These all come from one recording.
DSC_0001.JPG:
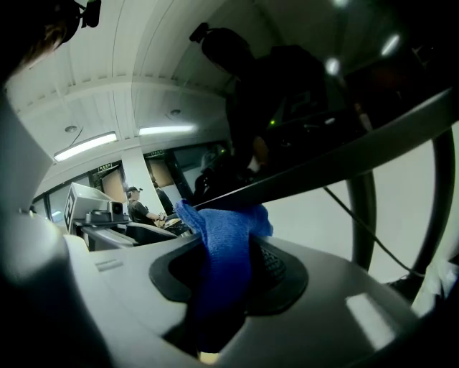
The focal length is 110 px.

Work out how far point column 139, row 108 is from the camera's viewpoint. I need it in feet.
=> Roughly 5 ft
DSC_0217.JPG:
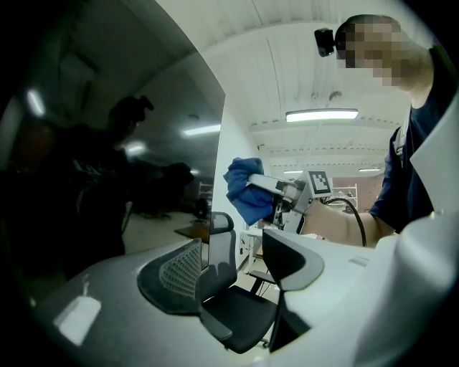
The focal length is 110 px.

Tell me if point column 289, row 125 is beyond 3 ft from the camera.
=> Yep
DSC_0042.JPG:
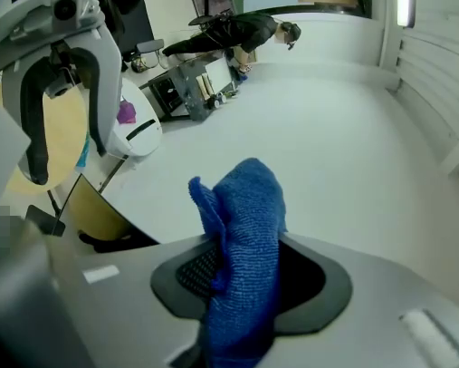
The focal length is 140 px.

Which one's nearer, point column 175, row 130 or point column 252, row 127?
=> Point column 252, row 127
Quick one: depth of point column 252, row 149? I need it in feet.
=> Roughly 3 ft
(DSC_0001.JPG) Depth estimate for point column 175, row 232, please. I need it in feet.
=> Roughly 3 ft
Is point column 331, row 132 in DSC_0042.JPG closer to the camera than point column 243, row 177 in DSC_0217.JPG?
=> Nope
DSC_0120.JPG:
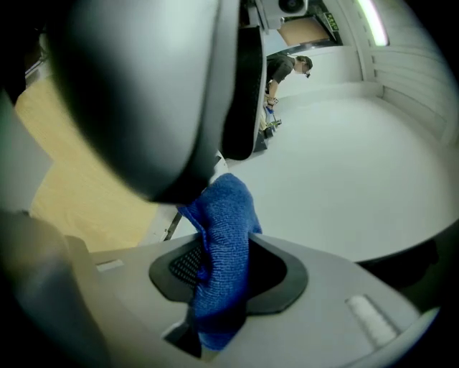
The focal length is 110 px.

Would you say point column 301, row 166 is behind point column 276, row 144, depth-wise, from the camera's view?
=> Nope
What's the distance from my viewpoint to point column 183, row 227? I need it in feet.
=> Roughly 3 ft
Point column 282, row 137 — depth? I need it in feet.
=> Roughly 3 ft
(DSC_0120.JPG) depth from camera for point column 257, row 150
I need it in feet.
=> Roughly 3 ft
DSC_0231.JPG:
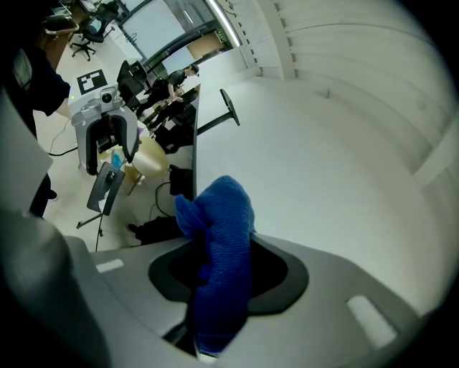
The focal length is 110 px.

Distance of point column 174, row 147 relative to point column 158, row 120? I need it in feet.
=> Roughly 2 ft
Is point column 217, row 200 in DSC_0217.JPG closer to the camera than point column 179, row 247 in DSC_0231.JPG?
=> Nope
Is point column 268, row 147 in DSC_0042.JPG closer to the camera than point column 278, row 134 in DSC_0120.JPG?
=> Yep
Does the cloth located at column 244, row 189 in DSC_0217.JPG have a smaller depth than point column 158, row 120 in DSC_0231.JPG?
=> Yep
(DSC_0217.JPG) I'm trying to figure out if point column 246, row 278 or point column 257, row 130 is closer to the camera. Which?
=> Point column 246, row 278
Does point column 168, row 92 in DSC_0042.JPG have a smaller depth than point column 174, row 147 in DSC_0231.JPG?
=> Yep
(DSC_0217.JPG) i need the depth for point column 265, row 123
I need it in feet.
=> Roughly 7 ft
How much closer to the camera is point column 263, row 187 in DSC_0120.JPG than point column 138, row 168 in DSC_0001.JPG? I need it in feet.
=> 4 ft
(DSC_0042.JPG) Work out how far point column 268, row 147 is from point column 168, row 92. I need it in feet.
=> Roughly 4 ft
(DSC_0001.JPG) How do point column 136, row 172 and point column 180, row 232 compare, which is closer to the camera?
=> Point column 180, row 232
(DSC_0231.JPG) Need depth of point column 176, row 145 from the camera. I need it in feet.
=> Roughly 6 ft
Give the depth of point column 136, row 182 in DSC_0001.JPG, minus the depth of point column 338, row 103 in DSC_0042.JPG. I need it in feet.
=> 4 ft
